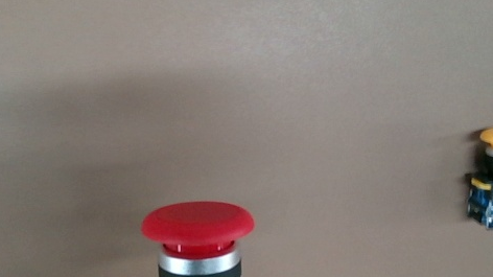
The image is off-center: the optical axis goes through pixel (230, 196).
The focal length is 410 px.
Operator: how far is the red-capped button from the camera along each axis (x forward, y right, z up)? give three numbers in mm.
Robot: (127, -10, -11)
